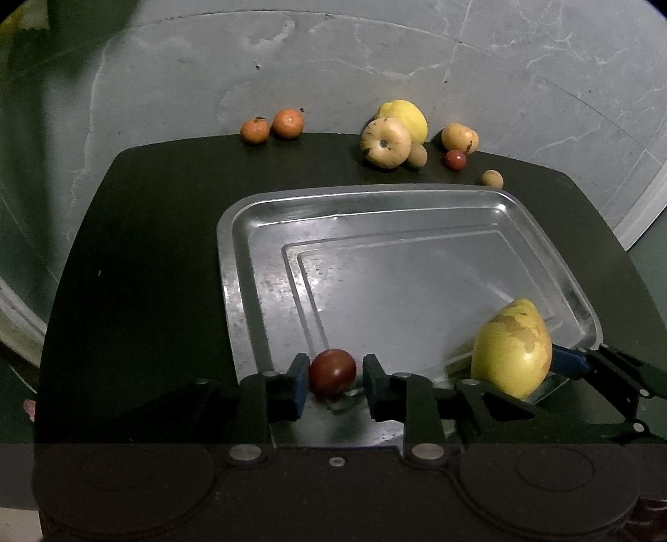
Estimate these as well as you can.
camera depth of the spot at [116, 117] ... 9.6 inches
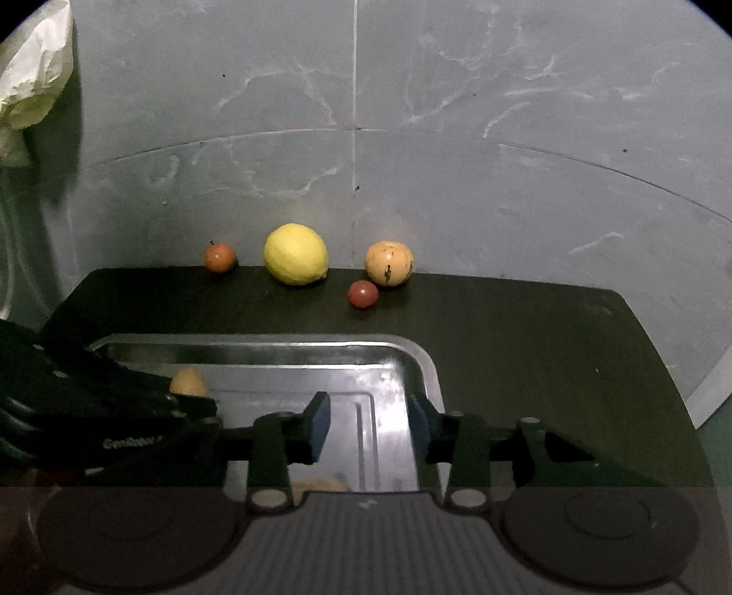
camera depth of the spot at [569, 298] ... 12.3 inches
